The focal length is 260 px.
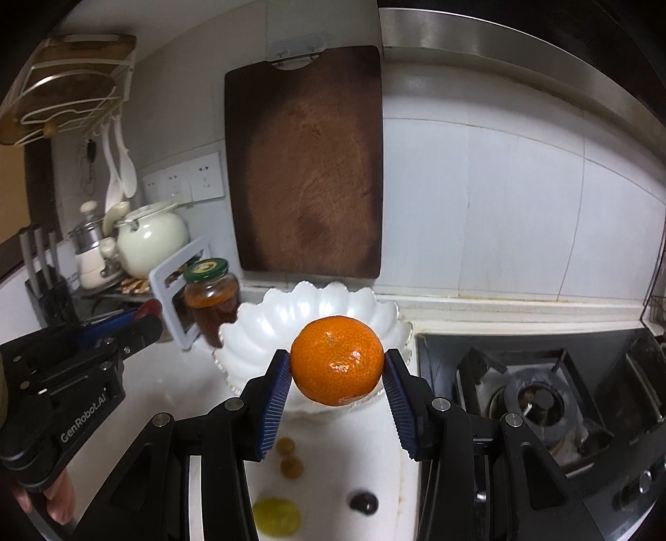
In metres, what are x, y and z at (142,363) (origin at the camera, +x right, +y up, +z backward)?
(-0.378, -0.151, -0.378)

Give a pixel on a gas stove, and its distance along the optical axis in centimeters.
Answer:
(537, 395), 22.6 centimeters

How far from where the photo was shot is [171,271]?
372 millimetres

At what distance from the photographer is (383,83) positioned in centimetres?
30.2

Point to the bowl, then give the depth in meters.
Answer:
(267, 329), 0.435 meters

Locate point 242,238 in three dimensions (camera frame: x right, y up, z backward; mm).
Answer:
(-174, 89, -450)

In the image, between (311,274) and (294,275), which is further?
(294,275)

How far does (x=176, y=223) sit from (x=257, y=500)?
471 mm

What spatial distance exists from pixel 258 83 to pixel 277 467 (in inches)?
21.62

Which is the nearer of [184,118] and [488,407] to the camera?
[488,407]

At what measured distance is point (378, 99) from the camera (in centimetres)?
29.6

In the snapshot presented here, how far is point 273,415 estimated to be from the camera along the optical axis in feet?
0.259

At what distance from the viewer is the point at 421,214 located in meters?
0.399

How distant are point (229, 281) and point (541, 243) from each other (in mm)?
569

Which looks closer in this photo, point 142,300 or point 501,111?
point 501,111

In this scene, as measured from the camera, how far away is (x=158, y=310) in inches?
5.76

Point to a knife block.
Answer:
[50,291]

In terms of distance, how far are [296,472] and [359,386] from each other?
217mm

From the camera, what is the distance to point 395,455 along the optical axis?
0.809 feet

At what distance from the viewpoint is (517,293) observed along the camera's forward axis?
424mm

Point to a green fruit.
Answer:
(277, 516)
